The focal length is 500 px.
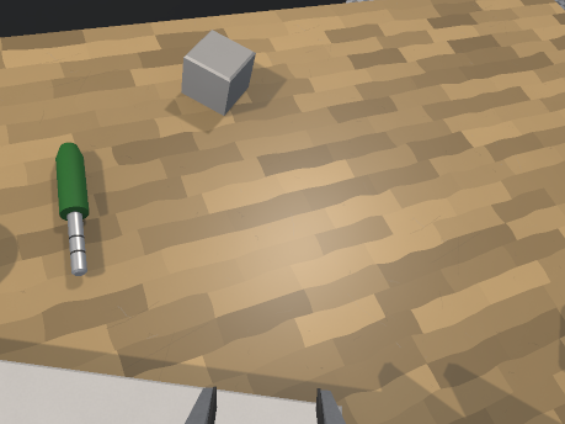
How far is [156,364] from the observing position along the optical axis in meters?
0.207

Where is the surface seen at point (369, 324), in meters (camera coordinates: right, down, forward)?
(0.041, 0.053, 0.237)

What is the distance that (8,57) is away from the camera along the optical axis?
273 mm

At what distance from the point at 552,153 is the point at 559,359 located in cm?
14.0

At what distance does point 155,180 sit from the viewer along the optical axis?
0.253 meters

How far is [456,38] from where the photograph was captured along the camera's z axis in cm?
37.1

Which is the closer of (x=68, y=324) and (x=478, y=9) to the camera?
(x=68, y=324)

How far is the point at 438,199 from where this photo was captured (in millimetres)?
287

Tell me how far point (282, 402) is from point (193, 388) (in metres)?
0.030

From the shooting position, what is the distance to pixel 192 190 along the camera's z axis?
0.255 m

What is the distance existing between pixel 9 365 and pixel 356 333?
0.142 meters

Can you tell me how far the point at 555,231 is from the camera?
293 millimetres

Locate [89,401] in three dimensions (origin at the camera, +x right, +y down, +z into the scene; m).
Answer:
(-0.061, 0.060, 0.159)

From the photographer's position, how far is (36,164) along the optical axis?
0.797 feet

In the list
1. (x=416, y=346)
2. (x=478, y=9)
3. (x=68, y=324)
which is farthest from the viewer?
(x=478, y=9)

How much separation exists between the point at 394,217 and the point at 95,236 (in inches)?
6.03

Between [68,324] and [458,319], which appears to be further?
[458,319]
